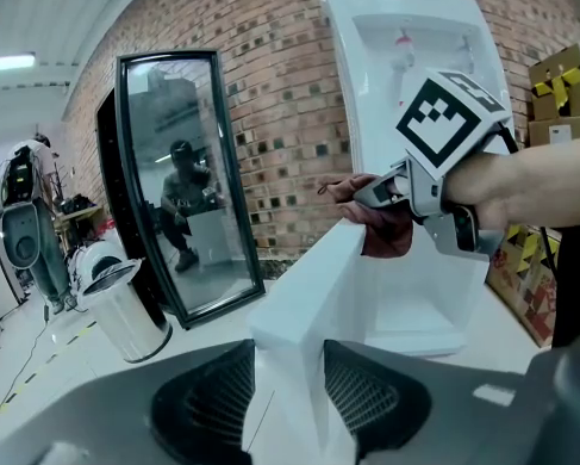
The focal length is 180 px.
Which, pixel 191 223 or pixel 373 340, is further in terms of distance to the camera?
pixel 191 223

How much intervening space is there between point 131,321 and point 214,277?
13.65 inches

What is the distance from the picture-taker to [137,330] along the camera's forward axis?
44.7 centimetres

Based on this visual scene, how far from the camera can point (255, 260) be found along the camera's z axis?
711 mm

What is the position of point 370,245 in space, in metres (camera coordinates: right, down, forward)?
(0.107, 0.015, 0.224)

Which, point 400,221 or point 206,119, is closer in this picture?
point 400,221

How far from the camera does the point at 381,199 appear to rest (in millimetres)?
192

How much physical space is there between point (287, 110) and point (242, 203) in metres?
0.409

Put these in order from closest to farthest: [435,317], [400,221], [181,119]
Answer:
[400,221] → [435,317] → [181,119]

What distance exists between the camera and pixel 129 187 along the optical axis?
435mm

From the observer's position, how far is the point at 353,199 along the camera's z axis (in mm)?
248

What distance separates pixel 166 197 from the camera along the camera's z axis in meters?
0.527

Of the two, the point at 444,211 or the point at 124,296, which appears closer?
the point at 444,211

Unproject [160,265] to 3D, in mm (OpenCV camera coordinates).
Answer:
(-432, 101, 511)

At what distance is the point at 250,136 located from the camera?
2.379ft

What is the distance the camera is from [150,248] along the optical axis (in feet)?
1.596

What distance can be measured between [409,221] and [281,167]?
61.4 cm

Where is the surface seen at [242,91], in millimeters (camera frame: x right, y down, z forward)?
(-200, -615, 666)

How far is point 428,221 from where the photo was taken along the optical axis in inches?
6.49

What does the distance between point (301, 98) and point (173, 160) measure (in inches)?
20.36

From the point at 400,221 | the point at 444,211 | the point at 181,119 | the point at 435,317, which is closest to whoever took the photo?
the point at 444,211

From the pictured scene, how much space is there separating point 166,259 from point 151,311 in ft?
0.712

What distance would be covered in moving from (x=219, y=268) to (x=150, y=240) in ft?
0.908
